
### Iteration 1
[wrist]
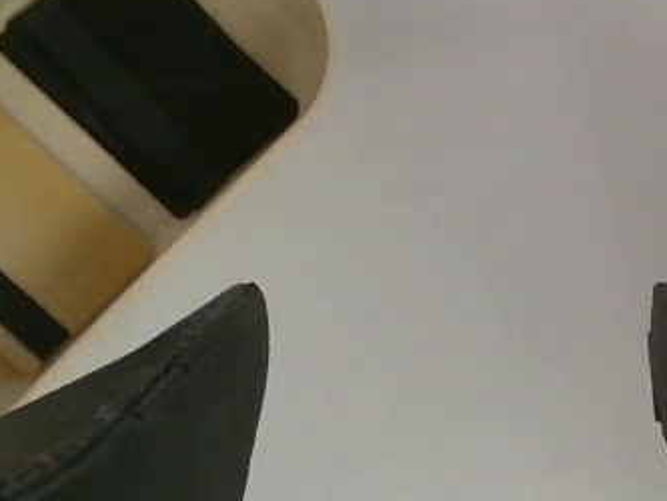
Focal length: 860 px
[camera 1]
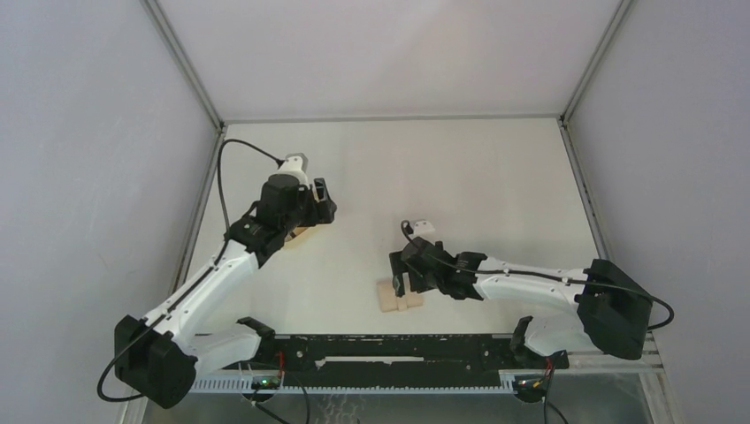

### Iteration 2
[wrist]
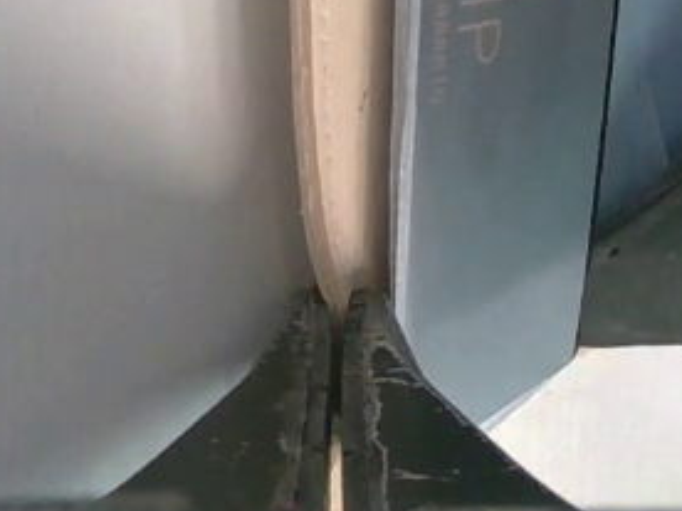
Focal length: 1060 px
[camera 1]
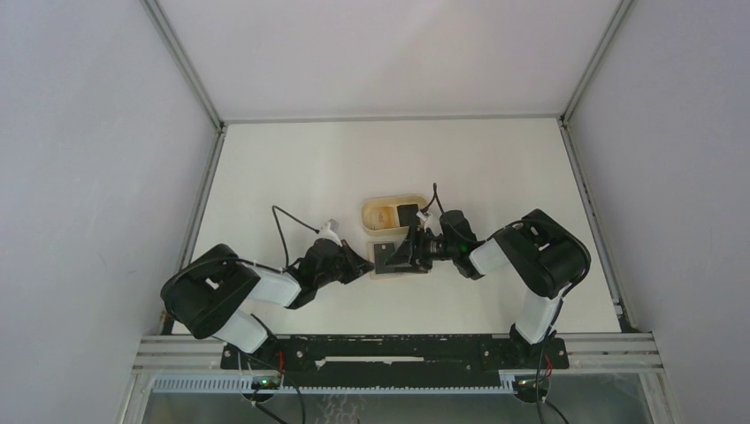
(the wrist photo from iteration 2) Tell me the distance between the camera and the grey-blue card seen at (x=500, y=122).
Roughly 15.0 centimeters.

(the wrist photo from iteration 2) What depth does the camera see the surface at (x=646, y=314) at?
Estimated at 19.4 centimeters.

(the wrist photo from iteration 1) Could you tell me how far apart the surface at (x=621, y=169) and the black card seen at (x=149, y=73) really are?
18.2 centimeters

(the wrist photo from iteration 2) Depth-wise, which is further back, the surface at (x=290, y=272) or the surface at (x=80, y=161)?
I'd go with the surface at (x=290, y=272).

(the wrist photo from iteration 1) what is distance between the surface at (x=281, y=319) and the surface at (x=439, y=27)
They're about 12.5 centimeters apart.

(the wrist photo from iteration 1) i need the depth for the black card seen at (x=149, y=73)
It's 30.9 centimeters away.

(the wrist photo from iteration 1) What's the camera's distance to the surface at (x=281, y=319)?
Around 31.5 centimeters.

